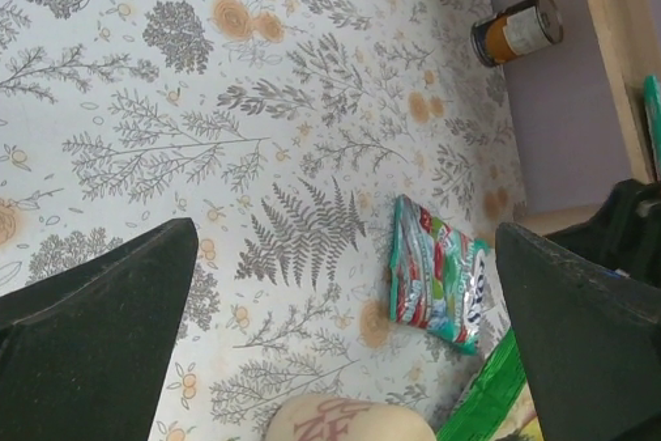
To slide the candy bag at <435, 263> toward the centre of the photo, which side of it should I push, left or right?
A. right B. left
A
To keep the candy bag at <435, 263> in view, which half of the photo should you cover, the left or right?
A. right B. left
B
